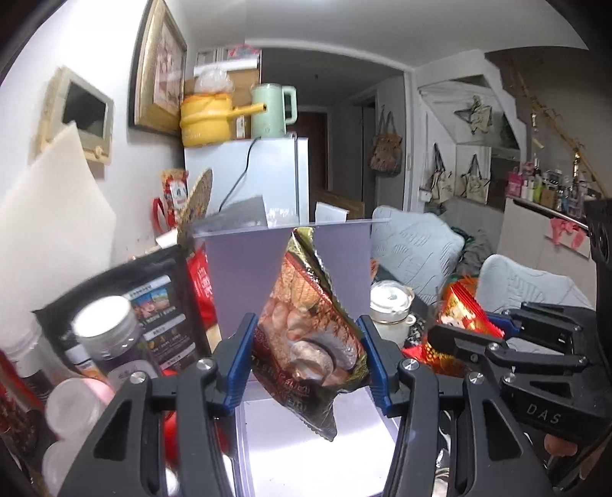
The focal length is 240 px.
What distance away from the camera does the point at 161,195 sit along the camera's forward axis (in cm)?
72.4

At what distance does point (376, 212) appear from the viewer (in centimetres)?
87.9

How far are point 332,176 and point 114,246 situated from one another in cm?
377.8

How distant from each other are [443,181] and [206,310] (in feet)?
7.054

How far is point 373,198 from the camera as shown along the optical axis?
2.848 meters

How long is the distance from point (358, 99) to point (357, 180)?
1.170 metres

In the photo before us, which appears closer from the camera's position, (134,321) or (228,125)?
(134,321)

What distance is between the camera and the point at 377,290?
0.379 meters

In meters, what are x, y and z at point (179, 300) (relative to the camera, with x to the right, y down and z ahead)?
(-0.163, 0.055, 0.271)

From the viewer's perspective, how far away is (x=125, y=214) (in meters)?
0.468

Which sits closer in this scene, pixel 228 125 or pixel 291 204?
pixel 228 125

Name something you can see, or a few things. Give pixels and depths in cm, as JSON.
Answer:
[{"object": "green-and-brown snack bag", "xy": [306, 329], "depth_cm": 8.3}, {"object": "black pouch", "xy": [153, 302], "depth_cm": 24.3}, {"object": "red packet", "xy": [463, 306], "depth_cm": 16.0}, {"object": "open lilac box", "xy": [318, 448], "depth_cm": 25.8}]

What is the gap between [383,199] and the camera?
236.0cm

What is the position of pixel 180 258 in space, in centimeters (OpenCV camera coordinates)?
(-16.2, 0.0, 27.5)

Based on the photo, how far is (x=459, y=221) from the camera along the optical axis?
2.005 m

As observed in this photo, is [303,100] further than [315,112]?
No

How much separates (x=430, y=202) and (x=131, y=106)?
216.4cm

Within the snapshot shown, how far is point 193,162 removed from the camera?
2.626ft
